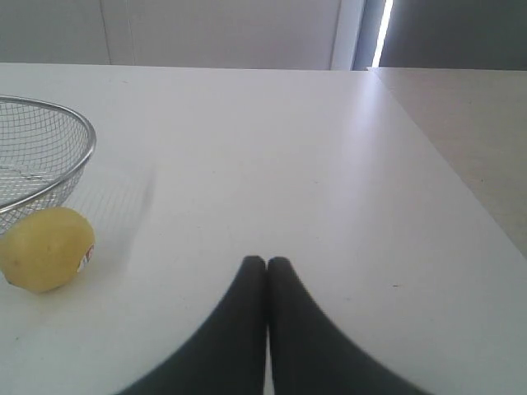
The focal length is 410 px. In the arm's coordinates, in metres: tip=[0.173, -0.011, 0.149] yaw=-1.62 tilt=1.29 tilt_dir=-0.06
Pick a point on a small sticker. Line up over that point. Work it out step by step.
Small sticker: at (86, 257)
Going straight down, the gripper lands: below the picture
Offset right in the picture ≈ -0.131 m
Offset up in the picture ≈ 0.149 m
Picture right, in the arm's axes = (cos(yaw), sin(yaw)) = (cos(-1.62), sin(-1.62)) = (-0.049, -0.999)
Picture up, in the arm's axes = (-sin(yaw), cos(yaw)) = (0.999, -0.049)
Move = offset right × picture right + offset up × picture up = -0.131 × (-0.049, -0.999) + 0.149 × (0.999, -0.049) = (0.155, 0.124) m
Goal = tip + move = (0.173, -0.011) + (0.155, 0.124) = (0.328, 0.113) m
Length of the move = √(0.155² + 0.124²) = 0.198 m
Lined up before the move (within 0.02 m)? 0.198 ≥ 0.02, so no
